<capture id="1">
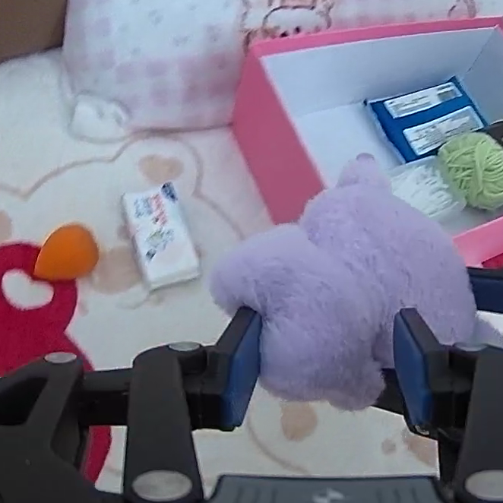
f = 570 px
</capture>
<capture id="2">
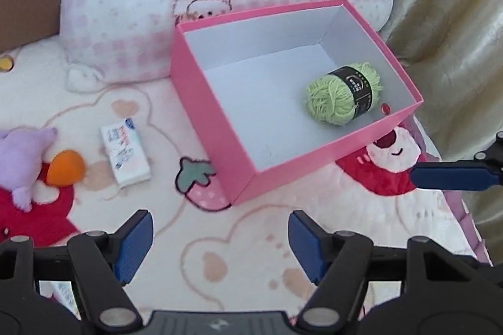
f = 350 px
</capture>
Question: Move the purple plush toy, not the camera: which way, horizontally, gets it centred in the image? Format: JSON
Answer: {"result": "right"}

